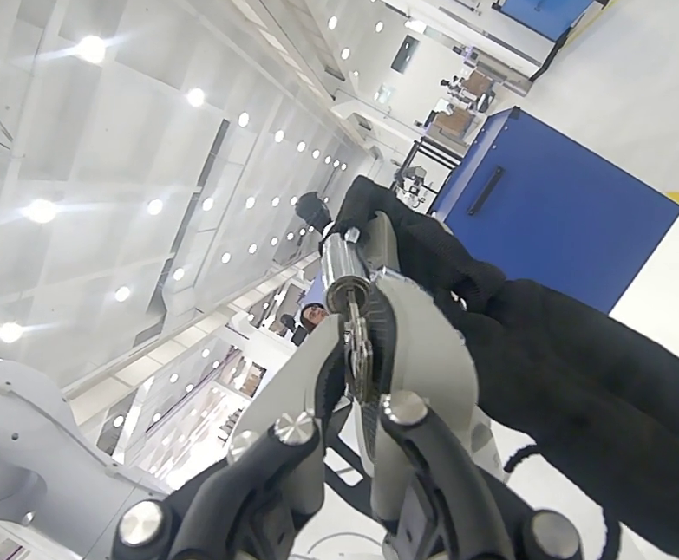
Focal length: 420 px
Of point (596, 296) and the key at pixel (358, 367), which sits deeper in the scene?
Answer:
Point (596, 296) is further away.
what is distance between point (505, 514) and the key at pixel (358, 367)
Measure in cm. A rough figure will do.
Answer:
The distance is about 5 centimeters.
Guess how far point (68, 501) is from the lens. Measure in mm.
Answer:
It's about 356 millimeters away.
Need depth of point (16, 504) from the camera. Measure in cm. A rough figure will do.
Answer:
Roughly 36 centimeters from the viewpoint.
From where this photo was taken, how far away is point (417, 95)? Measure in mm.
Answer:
Maybe 6076 millimeters.
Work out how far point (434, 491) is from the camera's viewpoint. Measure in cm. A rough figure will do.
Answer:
It's 7 centimeters away.
